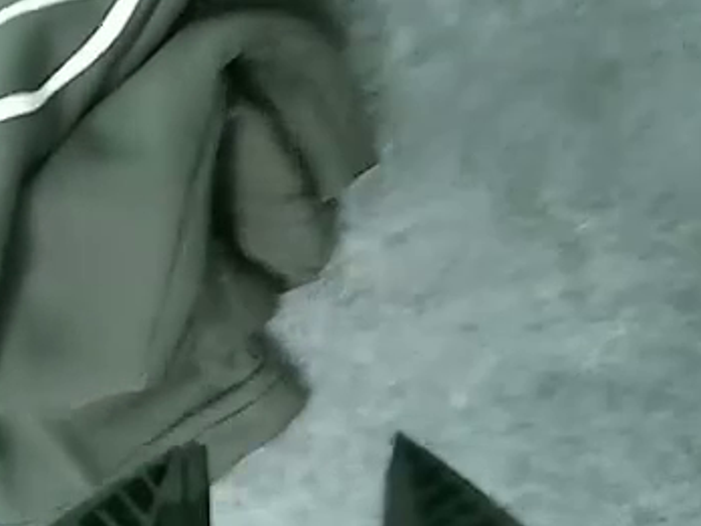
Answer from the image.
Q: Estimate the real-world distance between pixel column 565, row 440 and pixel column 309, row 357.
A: Straight line: 6.6 cm.
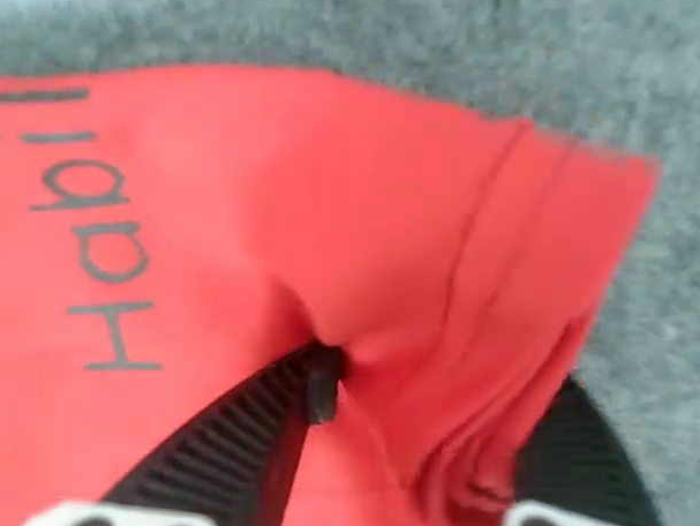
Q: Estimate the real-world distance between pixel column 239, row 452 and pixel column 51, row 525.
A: Straight line: 3.2 cm.
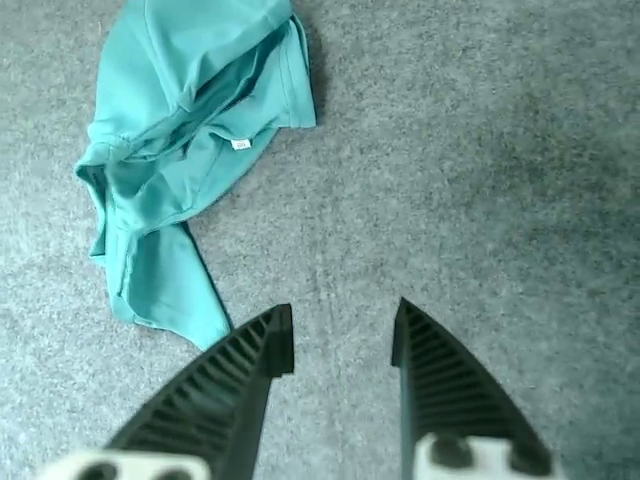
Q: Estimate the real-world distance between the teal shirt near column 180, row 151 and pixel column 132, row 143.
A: Straight line: 2.8 cm.
